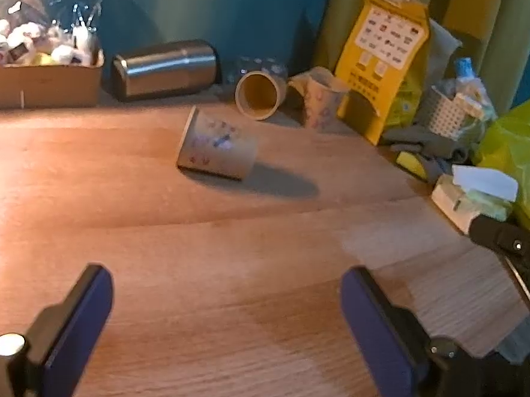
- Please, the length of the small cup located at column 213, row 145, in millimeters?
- 84 mm
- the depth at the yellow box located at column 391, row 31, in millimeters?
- 538 mm
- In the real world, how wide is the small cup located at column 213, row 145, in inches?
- 2.3 in
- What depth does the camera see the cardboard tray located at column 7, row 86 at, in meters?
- 0.415 m
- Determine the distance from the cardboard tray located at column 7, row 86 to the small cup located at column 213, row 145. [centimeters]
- 29.0 cm
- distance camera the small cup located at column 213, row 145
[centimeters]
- 39.0 cm
